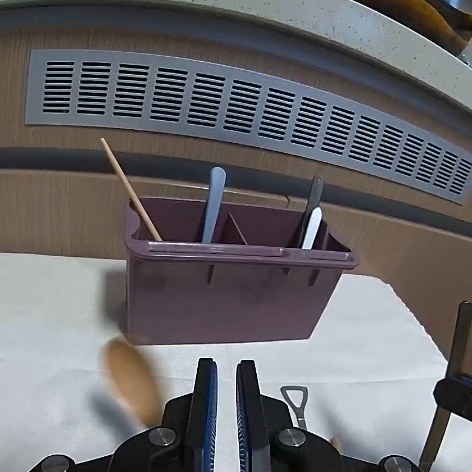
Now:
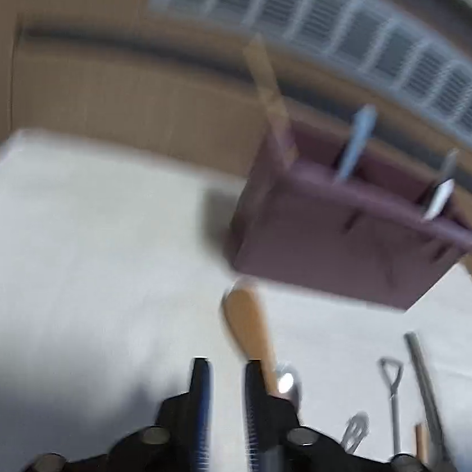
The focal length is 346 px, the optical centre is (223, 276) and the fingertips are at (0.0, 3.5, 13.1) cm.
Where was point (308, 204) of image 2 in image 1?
[164, 270]
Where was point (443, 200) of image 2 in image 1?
[315, 227]
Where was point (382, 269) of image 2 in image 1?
[261, 308]
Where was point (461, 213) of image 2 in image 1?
[332, 233]
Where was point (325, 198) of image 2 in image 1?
[176, 262]
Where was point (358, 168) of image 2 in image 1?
[225, 222]
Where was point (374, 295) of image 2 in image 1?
[266, 332]
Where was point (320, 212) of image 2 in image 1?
[181, 273]
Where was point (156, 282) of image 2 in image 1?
[64, 360]
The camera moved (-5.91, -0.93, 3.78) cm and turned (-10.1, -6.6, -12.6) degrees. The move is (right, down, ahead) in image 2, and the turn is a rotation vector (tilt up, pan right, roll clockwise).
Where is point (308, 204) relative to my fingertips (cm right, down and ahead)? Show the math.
Match in image 1: (164, 270)
Lens distortion: small
With the camera's turn undone = (164, 270) rotated by (10.1, 6.6, 12.6) degrees = (213, 200)
Disparity in x = 213 - 308 = -95 px
Pixels from centre = 213 - 223 = -10 px
Depth = (focal length · move right - pixels from centre · move ahead) / disparity = (346 · (-5.91) - (-10) · 3.78) / (-95) = (-2044.86 - (-37.8)) / (-95) = -2007.06 / (-95) = 21.1 cm
Right of the camera ≈ 5.4 cm
Down from the camera ≈ -4.5 cm
Offset = (right, down, depth) - fingertips = (5.4, -4.5, 21.1) - (0.0, 3.5, 13.1) = (5.4, -8.0, 8.0) cm
Would closing now pinch that exact spot? no
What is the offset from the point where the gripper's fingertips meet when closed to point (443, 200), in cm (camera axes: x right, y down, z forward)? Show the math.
Match in image 1: (315, 227)
Lens distortion: too large to triangulate
Depth ≈ 26.3 cm
Right of the camera ≈ 19.9 cm
Down from the camera ≈ -6.8 cm
Offset = (right, down, depth) - fingertips = (19.9, -6.8, 26.3) - (0.0, 3.5, 13.1) = (19.9, -10.3, 13.2) cm
Would closing now pinch that exact spot? no
